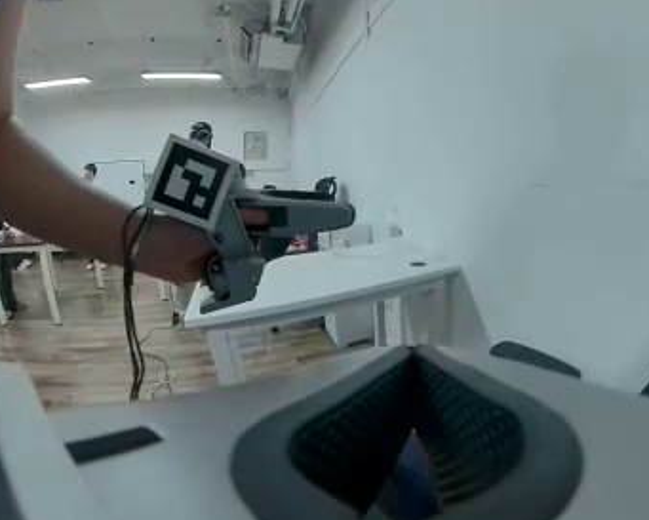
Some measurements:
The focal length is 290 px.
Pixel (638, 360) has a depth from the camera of 38.4 centimeters.
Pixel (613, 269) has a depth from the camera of 42.8 centimeters.
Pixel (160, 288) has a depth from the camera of 302.9 centimeters.
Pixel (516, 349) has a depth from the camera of 63.1 centimeters.
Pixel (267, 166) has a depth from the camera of 521.2 centimeters.
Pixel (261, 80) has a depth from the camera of 448.4 centimeters.
